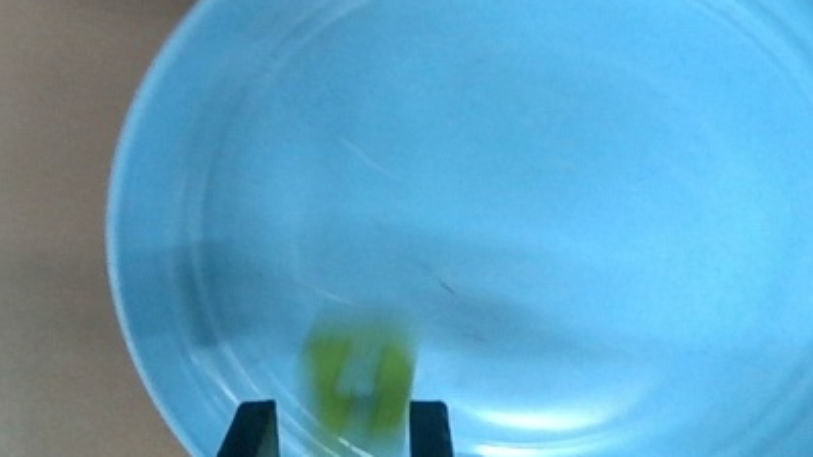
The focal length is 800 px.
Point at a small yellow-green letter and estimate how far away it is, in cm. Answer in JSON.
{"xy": [355, 378], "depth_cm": 21.9}
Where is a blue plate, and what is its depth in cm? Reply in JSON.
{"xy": [594, 175], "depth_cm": 18.9}
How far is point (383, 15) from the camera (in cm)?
17.8
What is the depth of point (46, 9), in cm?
19.7
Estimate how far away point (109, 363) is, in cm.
23.8
